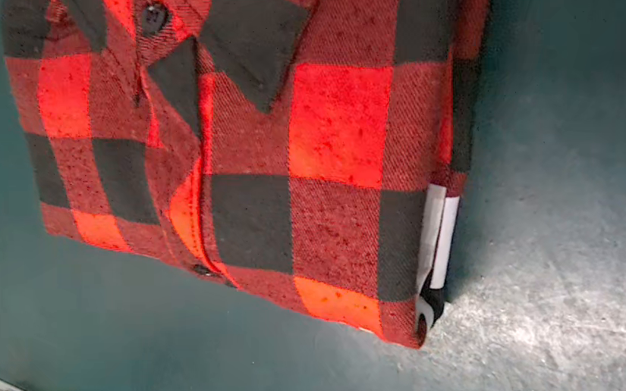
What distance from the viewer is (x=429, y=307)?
0.652 feet

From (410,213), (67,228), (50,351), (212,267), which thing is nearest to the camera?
(410,213)

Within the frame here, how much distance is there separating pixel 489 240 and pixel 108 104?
7.05 inches

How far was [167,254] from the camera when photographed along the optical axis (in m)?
0.250

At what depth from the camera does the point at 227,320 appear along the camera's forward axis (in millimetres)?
294

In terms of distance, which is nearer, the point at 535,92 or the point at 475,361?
the point at 535,92

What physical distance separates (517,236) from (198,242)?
0.130 m

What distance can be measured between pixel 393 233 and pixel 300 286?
48mm

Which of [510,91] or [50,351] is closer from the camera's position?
[510,91]

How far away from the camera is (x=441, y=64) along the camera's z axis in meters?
0.156

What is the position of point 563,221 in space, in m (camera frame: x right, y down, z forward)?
(0.090, 0.009, 0.175)

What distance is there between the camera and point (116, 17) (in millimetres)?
229

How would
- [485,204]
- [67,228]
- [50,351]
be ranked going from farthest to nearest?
[50,351] → [67,228] → [485,204]

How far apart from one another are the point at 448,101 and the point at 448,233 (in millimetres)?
49

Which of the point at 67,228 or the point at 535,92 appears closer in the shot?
the point at 535,92

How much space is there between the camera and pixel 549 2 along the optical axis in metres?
0.167

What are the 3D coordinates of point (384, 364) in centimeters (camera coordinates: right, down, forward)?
(3.5, 7.6, 23.3)

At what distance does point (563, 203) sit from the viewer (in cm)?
17.4

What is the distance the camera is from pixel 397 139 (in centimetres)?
16.2

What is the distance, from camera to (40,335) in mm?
442

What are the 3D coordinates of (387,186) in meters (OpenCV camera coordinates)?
(0.025, -0.002, 0.166)

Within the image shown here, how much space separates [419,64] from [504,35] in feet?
0.139

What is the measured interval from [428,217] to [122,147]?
0.145m
